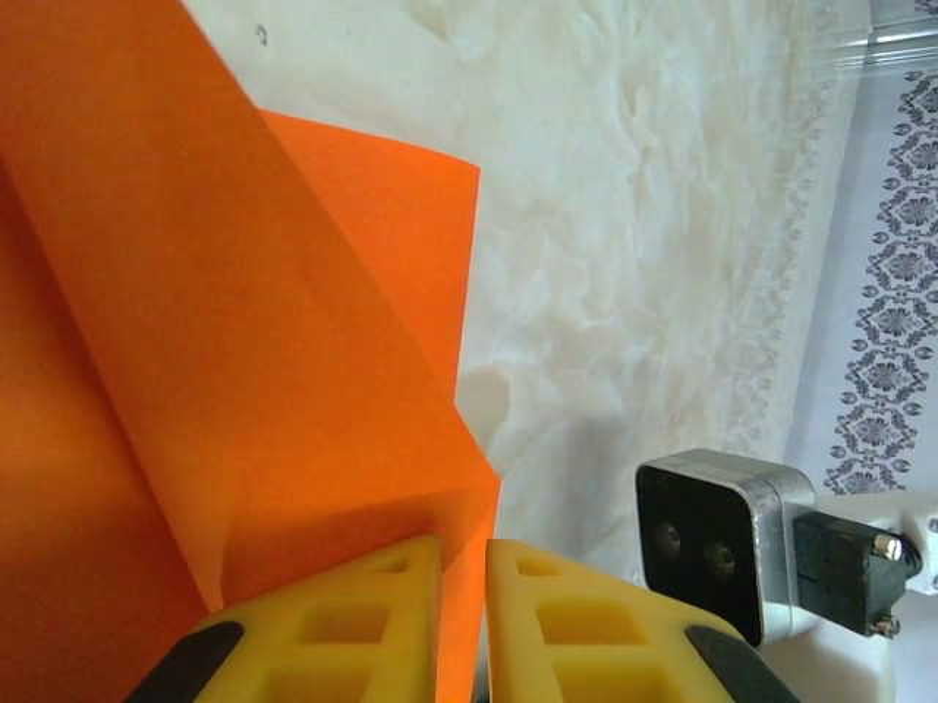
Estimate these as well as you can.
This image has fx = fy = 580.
The up/down move of the end effector in its own frame that lines it up with the orange paper @ (274,416) is 3.1 centimeters up.
The arm's lateral step to align the jaws with the orange paper @ (274,416) is 2.5 centimeters to the left.
